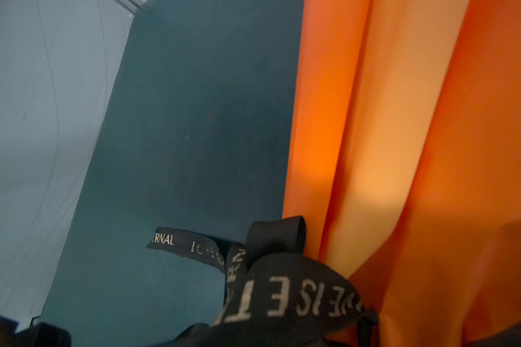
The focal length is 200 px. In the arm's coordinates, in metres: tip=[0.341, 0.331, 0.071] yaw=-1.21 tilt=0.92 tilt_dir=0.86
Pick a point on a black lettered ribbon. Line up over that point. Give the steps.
Black lettered ribbon: at (286, 295)
Spot straight below the gripper: (322, 265)
Error right in the picture ≈ 0.023 m, after correcting for the viewing angle (in raw pixels, the point is left of the landing spot)
Error up in the picture ≈ 0.004 m
Picture right, in the arm's axes = (cos(yaw), sin(yaw)) = (cos(-1.21), sin(-1.21)) = (0.353, -0.936)
Picture up, in the arm's axes = (-sin(yaw), cos(yaw)) = (0.936, 0.353)
Move = error right × picture right + error up × picture up = 0.023 × (0.353, -0.936) + 0.004 × (0.936, 0.353) = (0.012, -0.020) m
Goal = tip + move = (0.341, 0.331) + (0.012, -0.020) = (0.353, 0.311) m
Distance to move = √(0.012² + (-0.020)²) = 0.023 m
Lined up to begin with (within 0.02 m)? 0.023 ≥ 0.02, so no
